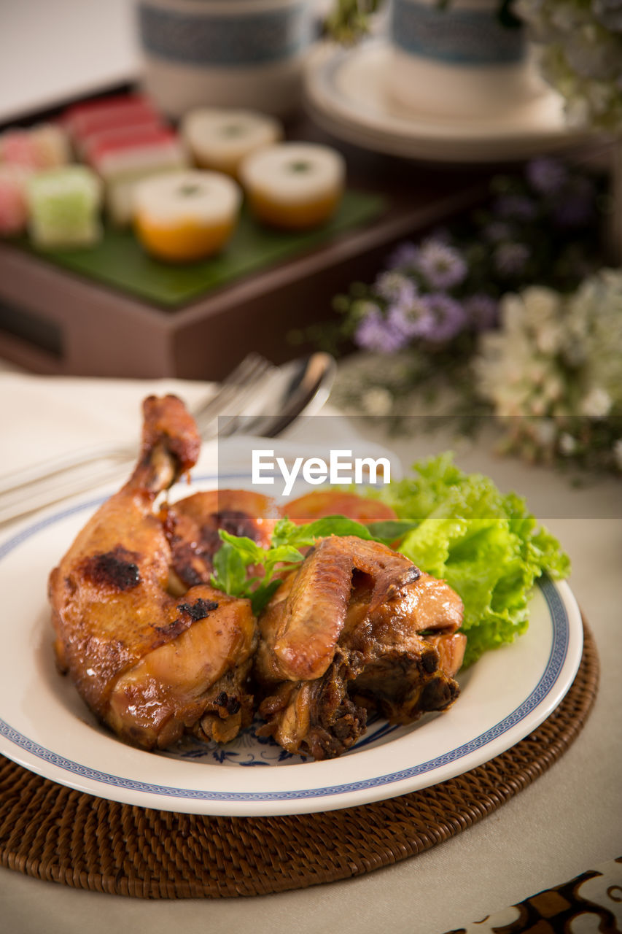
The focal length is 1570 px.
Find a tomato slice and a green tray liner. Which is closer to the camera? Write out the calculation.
Tomato slice: at (336, 507), depth ~ 59.2 cm
Green tray liner: at (209, 272), depth ~ 76.4 cm
Compare the depths: 59.2 < 76.4
Closer to the camera: tomato slice
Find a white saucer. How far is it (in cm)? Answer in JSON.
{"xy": [414, 132], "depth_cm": 78.7}
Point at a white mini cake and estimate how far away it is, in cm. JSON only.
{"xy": [186, 214], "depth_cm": 75.3}
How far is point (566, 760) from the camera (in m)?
0.552
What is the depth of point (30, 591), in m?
0.575
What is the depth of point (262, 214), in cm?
80.3
